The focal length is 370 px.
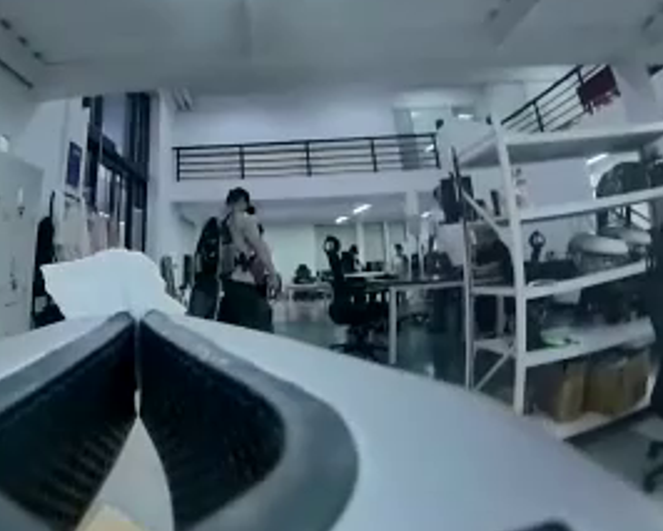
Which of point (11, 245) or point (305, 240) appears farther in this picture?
point (305, 240)

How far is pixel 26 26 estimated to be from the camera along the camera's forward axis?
1.52 metres

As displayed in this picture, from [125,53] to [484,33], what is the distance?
2729mm

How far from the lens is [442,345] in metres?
4.19

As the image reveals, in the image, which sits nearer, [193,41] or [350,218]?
[193,41]

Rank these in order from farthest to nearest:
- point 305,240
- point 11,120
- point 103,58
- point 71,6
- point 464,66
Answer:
point 305,240 > point 464,66 > point 103,58 > point 11,120 > point 71,6

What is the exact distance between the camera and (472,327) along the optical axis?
2.80m

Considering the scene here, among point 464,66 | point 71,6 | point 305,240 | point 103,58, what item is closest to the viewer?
point 71,6

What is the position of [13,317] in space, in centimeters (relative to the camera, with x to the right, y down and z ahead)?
(-168.1, 44.2, 169.6)

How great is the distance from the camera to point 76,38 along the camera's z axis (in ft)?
5.96

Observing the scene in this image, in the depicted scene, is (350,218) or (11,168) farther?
(350,218)

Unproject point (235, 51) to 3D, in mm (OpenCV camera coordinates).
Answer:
(-572, -1471, 2335)

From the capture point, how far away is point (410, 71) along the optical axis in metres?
2.74

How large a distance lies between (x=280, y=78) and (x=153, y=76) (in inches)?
38.27

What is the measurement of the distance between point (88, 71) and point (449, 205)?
2786 millimetres

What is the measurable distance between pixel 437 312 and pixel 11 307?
4.21m

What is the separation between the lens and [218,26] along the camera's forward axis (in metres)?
2.08

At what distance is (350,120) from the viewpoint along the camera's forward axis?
551.6 centimetres

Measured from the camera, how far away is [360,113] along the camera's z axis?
554.6 cm

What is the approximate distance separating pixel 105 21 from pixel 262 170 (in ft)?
11.74

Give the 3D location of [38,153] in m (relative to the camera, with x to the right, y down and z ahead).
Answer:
(-2.259, -0.774, 2.292)

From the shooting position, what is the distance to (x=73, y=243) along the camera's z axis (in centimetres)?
250.4

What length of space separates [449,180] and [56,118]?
318.6cm
